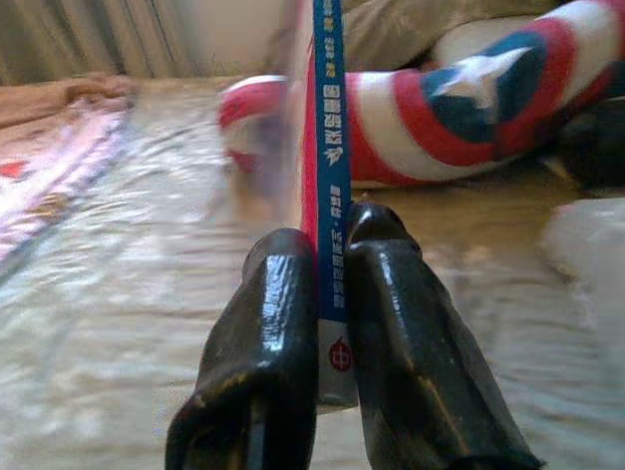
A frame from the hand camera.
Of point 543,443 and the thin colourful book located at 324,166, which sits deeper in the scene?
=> point 543,443
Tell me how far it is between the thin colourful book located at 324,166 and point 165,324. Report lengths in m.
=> 0.523
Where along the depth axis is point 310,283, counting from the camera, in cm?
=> 6.9
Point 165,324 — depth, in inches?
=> 21.7
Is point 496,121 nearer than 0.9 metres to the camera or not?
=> Yes.
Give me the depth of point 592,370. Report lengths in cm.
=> 46.1
